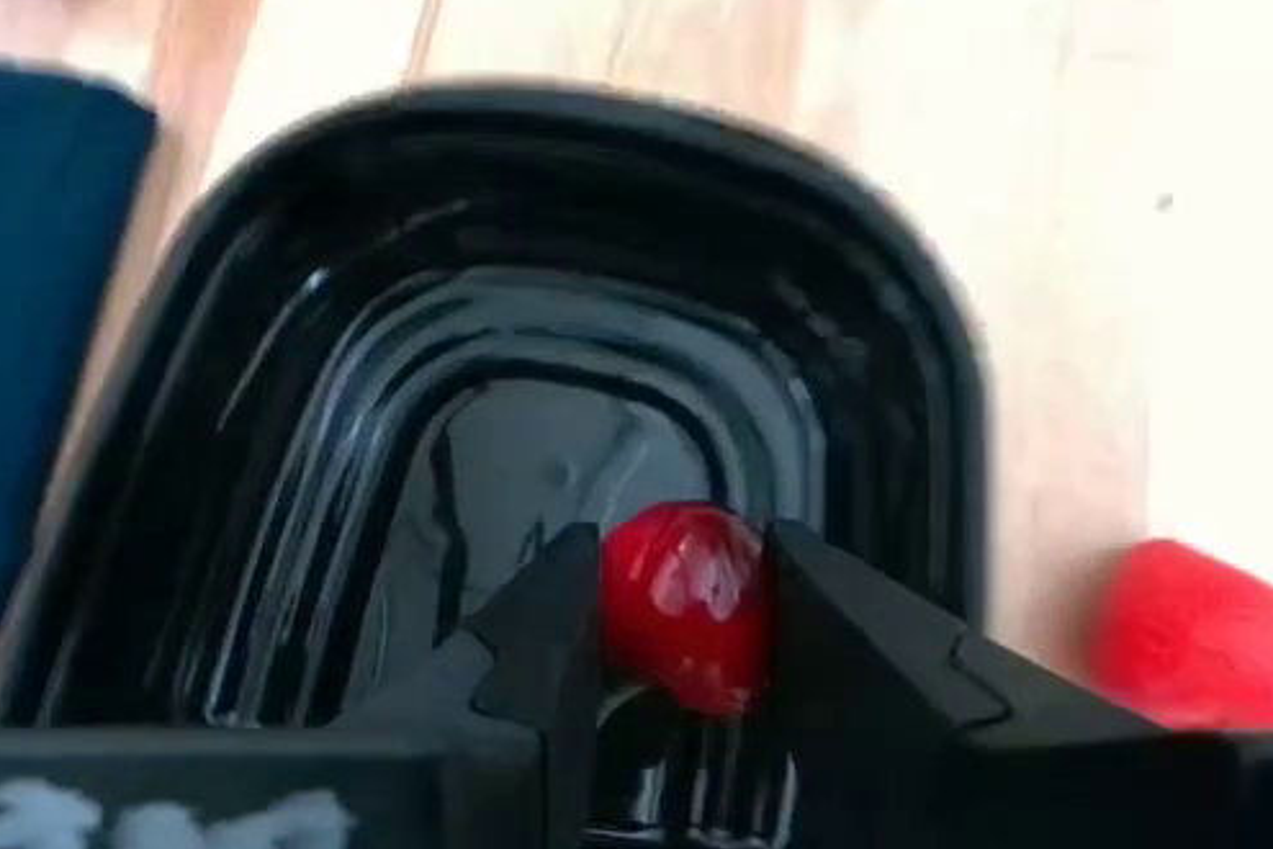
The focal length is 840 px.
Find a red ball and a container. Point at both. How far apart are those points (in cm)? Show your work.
Red ball: at (1209, 654), depth ≈ 15.2 cm
Container: at (536, 310), depth ≈ 18.5 cm
Offset across the image ≈ 14.3 cm
Depth offset = 18.5 − 15.2 = 3.3 cm
Total distance = √(offset across the image² + depth offset²) = √(14.3² + 3.3²) = 14.7 cm
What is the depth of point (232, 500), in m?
0.177
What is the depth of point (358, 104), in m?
0.155
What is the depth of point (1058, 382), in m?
0.193
